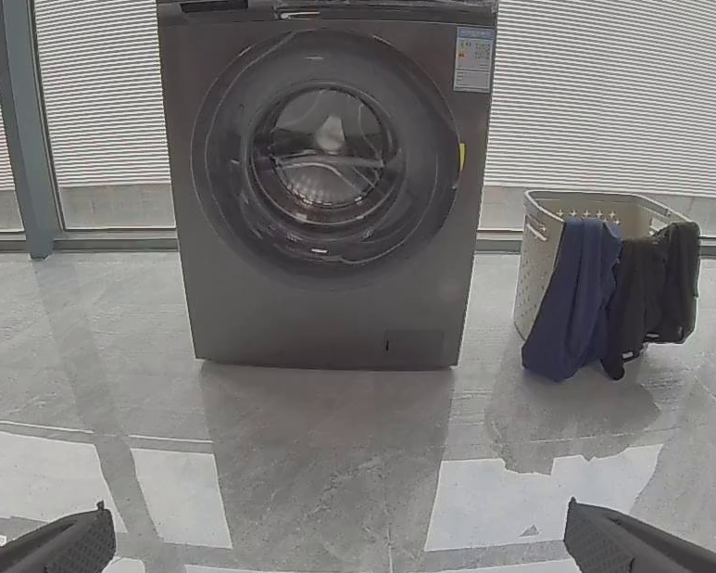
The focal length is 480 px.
How much farther the surface at (253,352) is than the surface at (393,139) from the camera: 21 cm.
How much farther the surface at (116,159) is than the surface at (368,388) from the camera: 55 cm.
How much farther the surface at (87,72) is than the surface at (174,29) from the camera: 69 cm.
The estimated distance from the surface at (368,388) to the surface at (174,29) is 79 cm.
